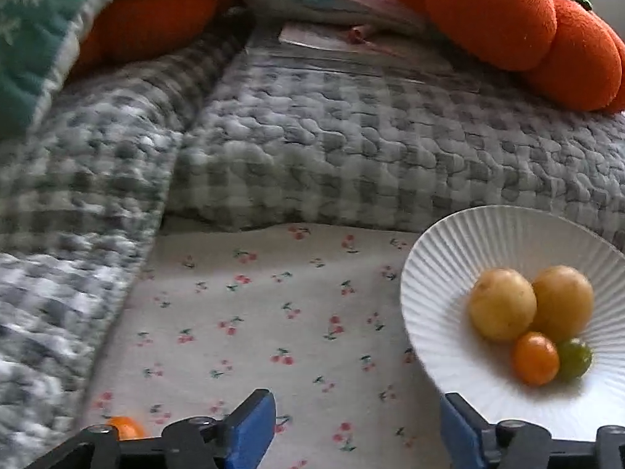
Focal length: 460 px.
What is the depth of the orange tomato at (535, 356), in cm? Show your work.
Physical span ≈ 3.4 cm
Endpoints: (535, 332), (535, 385)
Span in the image = 385 − 332 = 53 px
Distance = focal length × physical span ÷ span in the image = 460 × 3.4 ÷ 53 = 29.5 cm
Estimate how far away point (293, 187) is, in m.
0.348
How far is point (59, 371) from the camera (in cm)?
22.7
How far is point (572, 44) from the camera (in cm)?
36.8
